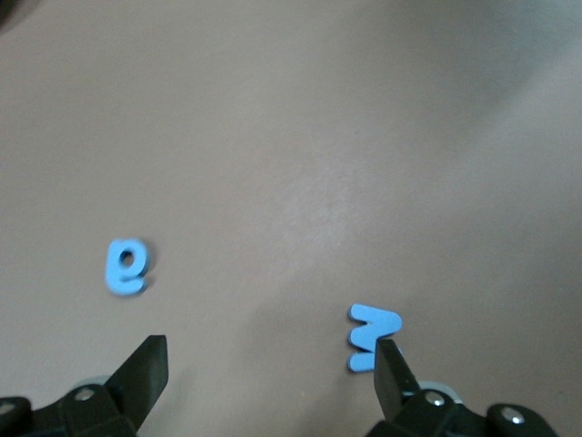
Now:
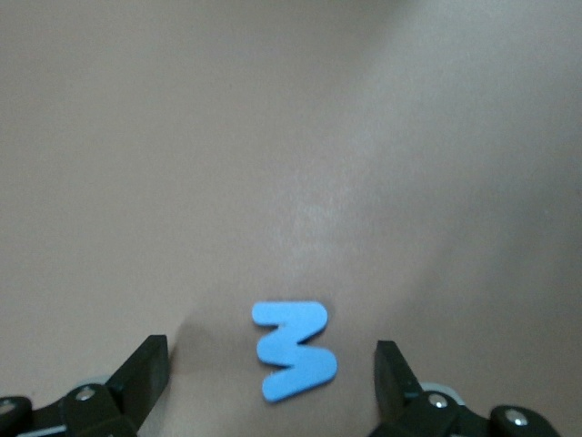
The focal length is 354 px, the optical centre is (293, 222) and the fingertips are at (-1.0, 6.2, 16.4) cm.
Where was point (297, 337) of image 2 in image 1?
[379, 333]
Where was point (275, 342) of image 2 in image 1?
[363, 333]
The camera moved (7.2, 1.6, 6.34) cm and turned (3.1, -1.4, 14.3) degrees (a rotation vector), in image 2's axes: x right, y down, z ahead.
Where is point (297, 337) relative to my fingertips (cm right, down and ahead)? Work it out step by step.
Match in image 1: (379, 333)
Lens distortion: small
With the camera's turn undone = (379, 333) rotated by (-3.1, 1.4, -14.3) degrees = (418, 329)
Shift in x = 418 - 297 = 121 px
Pixels from centre = 418 - 293 = 125 px
Depth = (focal length * move right - pixels from centre * move ahead) / shift = (354 * 7.2 - 125 * 6.34) / 121 = (2548.8 - 792.5) / 121 = 1756.3 / 121 = 14.5 cm
Right of the camera = (x - centre x) * depth / focal length = (297 - 293) * 14.5 / 354 = 0.2 cm
Down from the camera = (y - centre y) * depth / focal length = (337 - 222) * 14.5 / 354 = 4.7 cm
Offset = (right, down, depth) - fingertips = (0.2, 4.7, 14.5) - (-1.0, 6.2, 16.4) = (1.2, -1.5, -1.9) cm
If I closed now, would that point be between the fingertips? maybe
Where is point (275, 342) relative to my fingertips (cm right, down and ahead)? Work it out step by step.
Match in image 1: (363, 333)
Lens distortion: small
With the camera's turn undone = (363, 333) rotated by (-3.1, 1.4, -14.3) degrees = (402, 332)
Shift in x = 402 - 275 = 127 px
Pixels from centre = 402 - 293 = 109 px
Depth = (focal length * move right - pixels from centre * move ahead) / shift = (354 * 7.2 - 109 * 6.34) / 127 = (2548.8 - 691.06) / 127 = 1857.74 / 127 = 14.6 cm
Right of the camera = (x - centre x) * depth / focal length = (275 - 293) * 14.6 / 354 = -0.7 cm
Down from the camera = (y - centre y) * depth / focal length = (342 - 222) * 14.6 / 354 = 4.9 cm
Offset = (right, down, depth) - fingertips = (-0.7, 4.9, 14.6) - (-1.0, 6.2, 16.4) = (0.3, -1.3, -1.8) cm
If I closed now, would that point be between the fingertips? maybe
